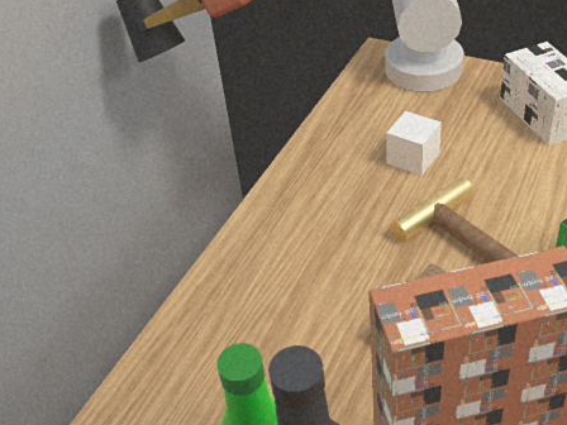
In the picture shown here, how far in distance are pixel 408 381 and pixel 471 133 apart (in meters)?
0.537

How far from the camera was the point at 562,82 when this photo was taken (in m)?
0.973

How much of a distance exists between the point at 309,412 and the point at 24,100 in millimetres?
732

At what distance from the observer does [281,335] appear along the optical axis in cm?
82.7

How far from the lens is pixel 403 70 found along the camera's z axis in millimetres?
1094

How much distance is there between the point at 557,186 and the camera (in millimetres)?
945

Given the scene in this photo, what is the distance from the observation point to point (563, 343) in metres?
0.581

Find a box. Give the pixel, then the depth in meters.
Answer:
[549,92], 0.960 meters

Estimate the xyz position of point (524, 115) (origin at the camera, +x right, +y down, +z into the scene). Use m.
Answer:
(0.319, -0.128, 1.032)

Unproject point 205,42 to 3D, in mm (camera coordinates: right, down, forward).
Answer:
(-135, -296, 1379)

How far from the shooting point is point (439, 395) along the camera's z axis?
594 mm

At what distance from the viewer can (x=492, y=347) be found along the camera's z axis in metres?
0.565

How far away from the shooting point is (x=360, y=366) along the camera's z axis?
790 millimetres

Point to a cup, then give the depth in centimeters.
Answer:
(149, 37), 106.8 centimeters
